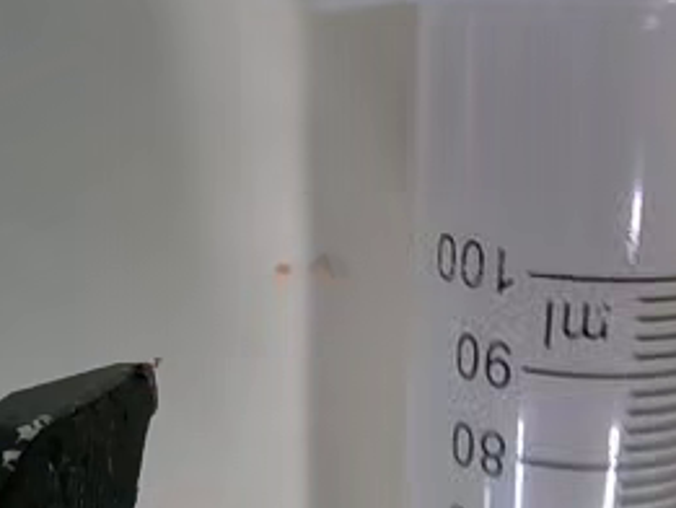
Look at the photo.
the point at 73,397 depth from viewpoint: 3.5 in.
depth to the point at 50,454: 3.1 in.
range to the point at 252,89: 5.5 in.
